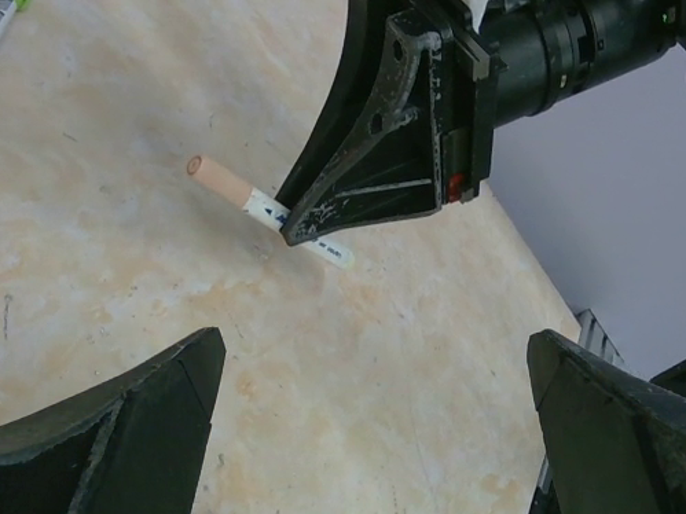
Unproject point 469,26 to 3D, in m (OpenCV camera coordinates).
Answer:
(0.048, -0.087, 0.203)

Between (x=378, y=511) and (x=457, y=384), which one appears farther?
(x=457, y=384)

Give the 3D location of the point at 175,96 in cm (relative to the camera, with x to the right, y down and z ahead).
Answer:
(-10.6, -10.1, 34.9)

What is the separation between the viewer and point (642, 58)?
0.810 feet

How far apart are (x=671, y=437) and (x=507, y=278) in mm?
540

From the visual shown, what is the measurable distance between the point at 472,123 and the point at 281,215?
3.99 inches

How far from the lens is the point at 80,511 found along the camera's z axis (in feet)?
0.260

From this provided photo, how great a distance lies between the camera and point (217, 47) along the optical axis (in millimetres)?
413

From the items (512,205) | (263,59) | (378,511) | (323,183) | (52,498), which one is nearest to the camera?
(52,498)

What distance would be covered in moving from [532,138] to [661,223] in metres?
0.199

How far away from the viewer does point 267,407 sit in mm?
277

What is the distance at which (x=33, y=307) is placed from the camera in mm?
222

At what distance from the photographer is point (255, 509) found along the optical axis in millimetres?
243

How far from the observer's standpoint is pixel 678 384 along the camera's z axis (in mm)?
415

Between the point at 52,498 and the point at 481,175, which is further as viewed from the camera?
the point at 481,175

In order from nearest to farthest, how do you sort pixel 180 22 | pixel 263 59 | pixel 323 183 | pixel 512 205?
1. pixel 323 183
2. pixel 180 22
3. pixel 263 59
4. pixel 512 205

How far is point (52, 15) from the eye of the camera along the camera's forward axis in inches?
12.22

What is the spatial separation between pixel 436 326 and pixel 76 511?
37.7 centimetres

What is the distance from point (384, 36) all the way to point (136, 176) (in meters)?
0.153

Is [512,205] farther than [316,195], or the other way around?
[512,205]

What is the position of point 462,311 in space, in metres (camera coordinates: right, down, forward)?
(0.108, 0.049, 0.481)

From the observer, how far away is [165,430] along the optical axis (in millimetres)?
110

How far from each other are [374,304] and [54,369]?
22.3cm
